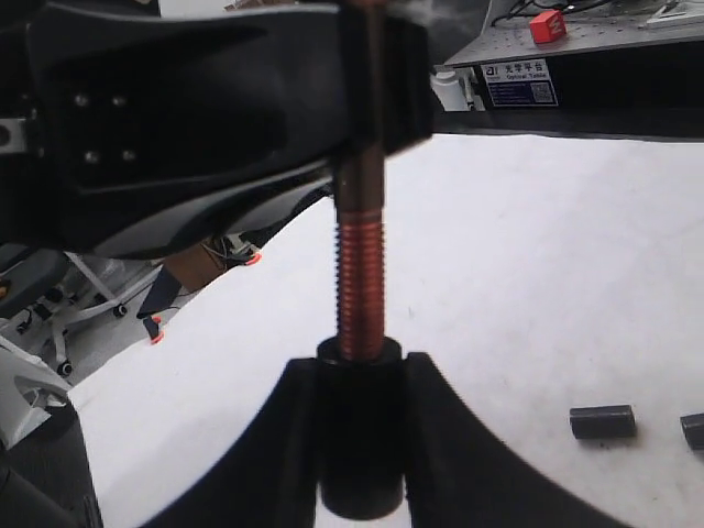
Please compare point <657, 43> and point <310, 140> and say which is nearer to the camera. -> point <310, 140>
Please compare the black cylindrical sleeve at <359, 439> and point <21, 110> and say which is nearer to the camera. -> black cylindrical sleeve at <359, 439>
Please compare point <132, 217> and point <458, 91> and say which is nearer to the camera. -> point <132, 217>
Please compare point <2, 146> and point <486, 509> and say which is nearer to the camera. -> point <486, 509>
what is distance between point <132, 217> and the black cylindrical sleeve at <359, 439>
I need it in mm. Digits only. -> 68
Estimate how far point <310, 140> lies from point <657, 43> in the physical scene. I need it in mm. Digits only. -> 628
